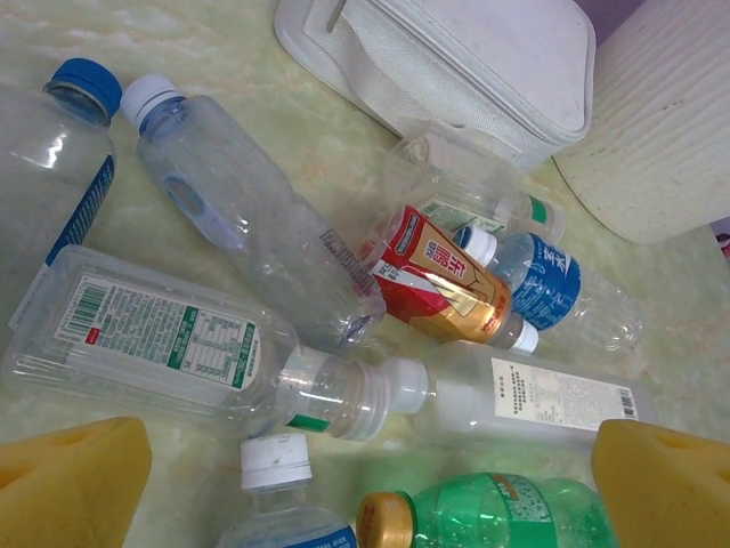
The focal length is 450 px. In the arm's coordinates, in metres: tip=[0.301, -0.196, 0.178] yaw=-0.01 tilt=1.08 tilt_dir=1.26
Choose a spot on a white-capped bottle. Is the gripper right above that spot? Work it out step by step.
White-capped bottle: at (274, 464)
Spot straight below the gripper: (211, 467)
Error right in the image ≈ 0.017 m
Error up in the image ≈ -0.001 m
Image right, in the arm's axes = (cos(yaw), sin(yaw)) = (cos(-0.01), sin(-0.01)) = (1.000, -0.010)
Image up, in the arm's axes = (-sin(yaw), cos(yaw)) = (0.010, 1.000)
Move = error right · image right + error up · image up = 0.017 · (1.000, -0.010) + (-0.001) · (0.010, 1.000) = (0.017, -0.001) m
Target = tip + move = (0.301, -0.196) + (0.017, -0.001) = (0.318, -0.197) m
Length of the move = √(0.017² + (-0.001)²) = 0.017 m
Lined up (within 0.02 m)? 0.017 < 0.02, so yes
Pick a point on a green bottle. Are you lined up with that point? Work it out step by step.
Green bottle: at (514, 515)
Spot straight below the gripper: (211, 467)
Error right in the image ≈ 0.139 m
Error up in the image ≈ -0.018 m
Image right, in the arm's axes = (cos(yaw), sin(yaw)) = (cos(-0.01), sin(-0.01)) = (1.000, -0.010)
Image up, in the arm's axes = (-sin(yaw), cos(yaw)) = (0.010, 1.000)
Move = error right · image right + error up · image up = 0.139 · (1.000, -0.010) + (-0.018) · (0.010, 1.000) = (0.139, -0.019) m
Target = tip + move = (0.301, -0.196) + (0.139, -0.019) = (0.440, -0.215) m
Length of the move = √(0.139² + (-0.019)²) = 0.140 m
Lined up (within 0.02 m)? 0.140 ≥ 0.02, so no
